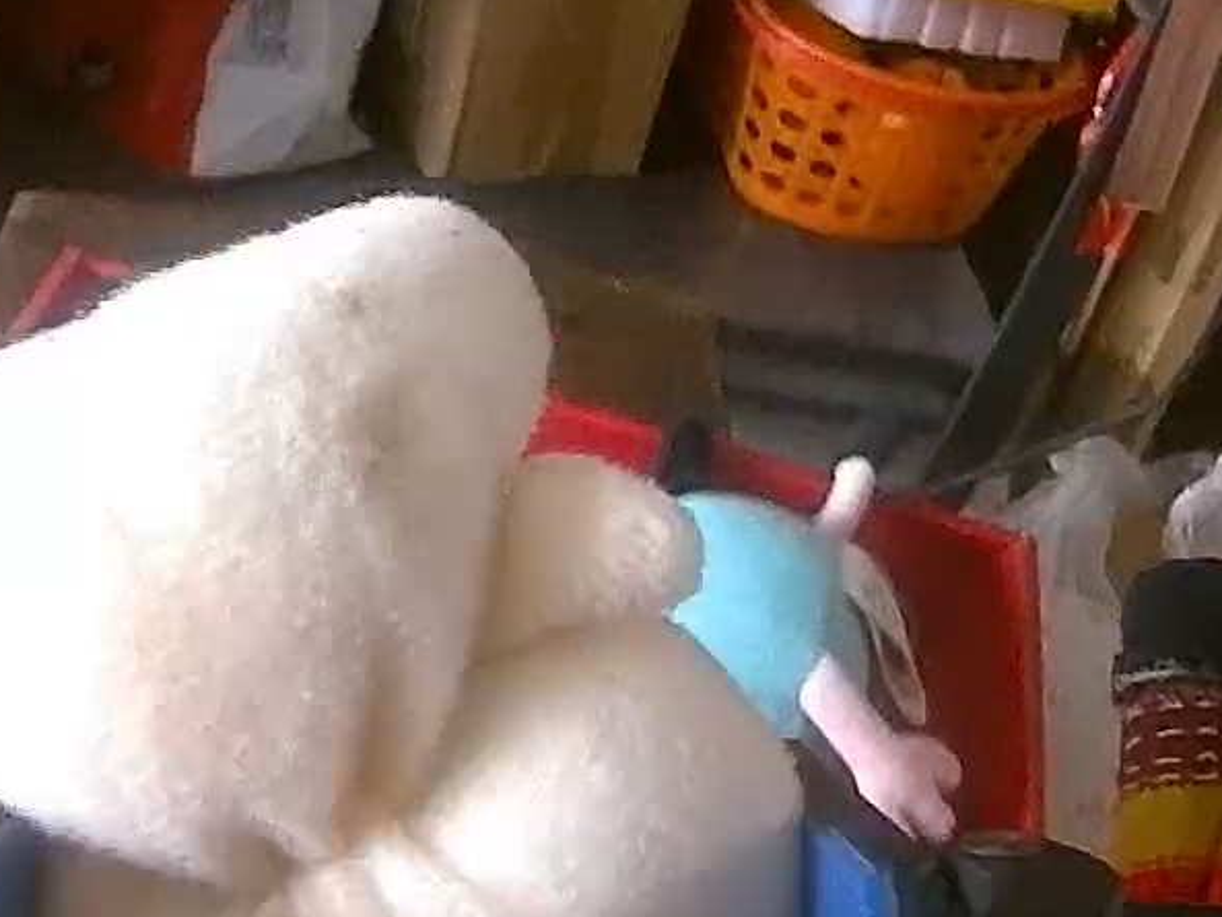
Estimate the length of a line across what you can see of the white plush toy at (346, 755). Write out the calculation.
Actual size ≈ 5.5 cm
Edge pixels: (46, 878), (668, 625)
Apparent size = √((668 − 46)² + (878 − 625)²) = 671 px
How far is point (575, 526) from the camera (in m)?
0.129
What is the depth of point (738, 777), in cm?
12.0
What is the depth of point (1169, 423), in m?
0.896
